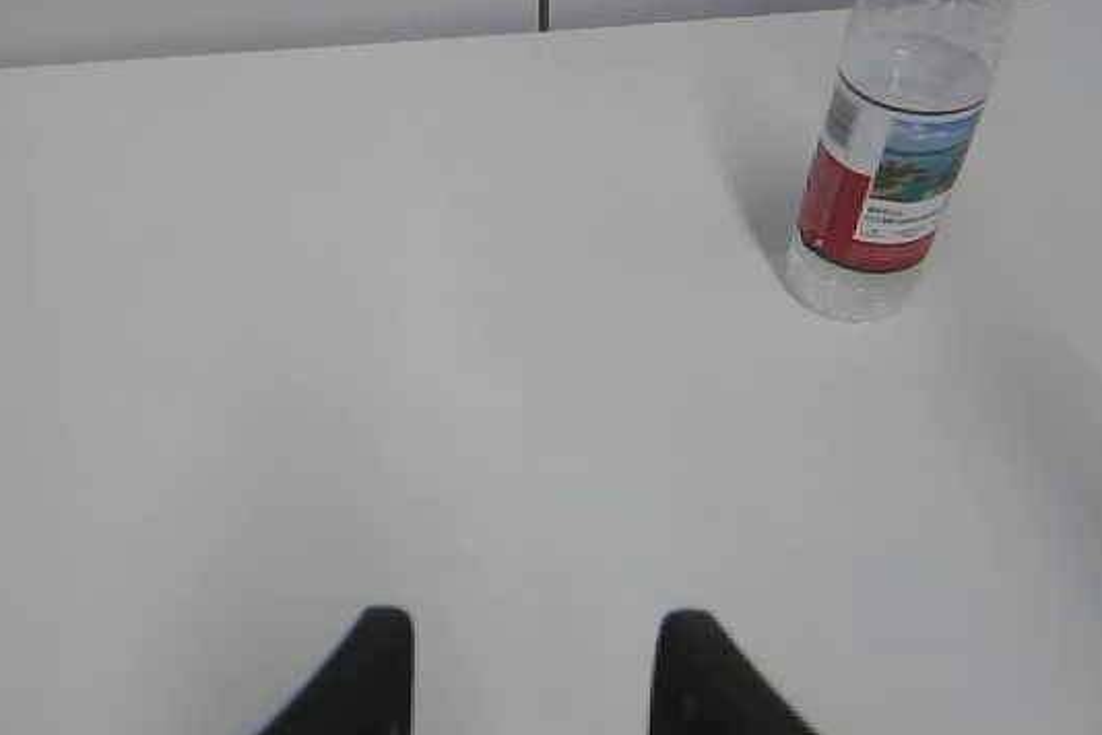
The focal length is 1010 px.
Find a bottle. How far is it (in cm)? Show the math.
Pixel: (931, 19)
Endpoints: (835, 93), (970, 138)
Apparent size = √((970 - 835)² + (138 - 93)²) = 142 px
Physical size ≈ 5.8 cm
Depth = focal length × physical size / apparent size = 1010 × 5.8 / 142 = 41.3 cm
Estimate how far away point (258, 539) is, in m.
0.416
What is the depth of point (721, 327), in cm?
49.8
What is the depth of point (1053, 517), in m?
0.417
